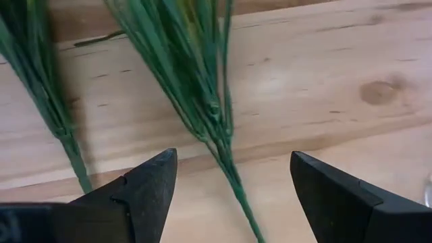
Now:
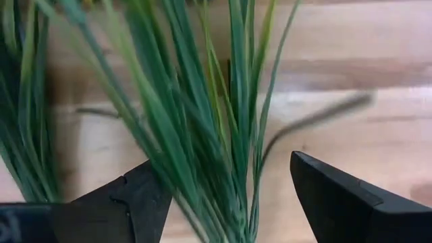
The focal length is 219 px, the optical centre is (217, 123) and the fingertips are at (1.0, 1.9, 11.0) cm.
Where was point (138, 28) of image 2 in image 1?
out of view
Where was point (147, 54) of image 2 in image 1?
out of view
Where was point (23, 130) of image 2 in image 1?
[33, 53]
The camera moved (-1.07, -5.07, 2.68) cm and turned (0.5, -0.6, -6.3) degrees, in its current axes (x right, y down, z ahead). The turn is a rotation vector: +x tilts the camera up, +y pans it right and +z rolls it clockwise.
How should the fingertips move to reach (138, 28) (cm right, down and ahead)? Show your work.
Match in image 1: out of view, so can't triangulate
Depth ≈ 9.9 cm
Right of the camera = (x − centre x) × depth ÷ focal length = (138 − 217) × 9.9 ÷ 219 = -3.6 cm
Down from the camera = (y − centre y) × depth ÷ focal length = (28 − 123) × 9.9 ÷ 219 = -4.3 cm
Offset = (right, down, depth) − fingertips = (-3.6, -4.3, 9.9) − (1.0, 1.9, 11.0) = (-4.6, -6.2, -1.1) cm
If I closed now, would that point be between the fingertips? no
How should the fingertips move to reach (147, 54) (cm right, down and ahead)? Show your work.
Match in image 1: out of view, so can't triangulate
Depth ≈ 10.1 cm
Right of the camera = (x − centre x) × depth ÷ focal length = (147 − 217) × 10.1 ÷ 219 = -3.2 cm
Down from the camera = (y − centre y) × depth ÷ focal length = (54 − 123) × 10.1 ÷ 219 = -3.2 cm
Offset = (right, down, depth) − fingertips = (-3.2, -3.2, 10.1) − (1.0, 1.9, 11.0) = (-4.2, -5.1, -0.9) cm
If I closed now, would that point be between the fingertips? no
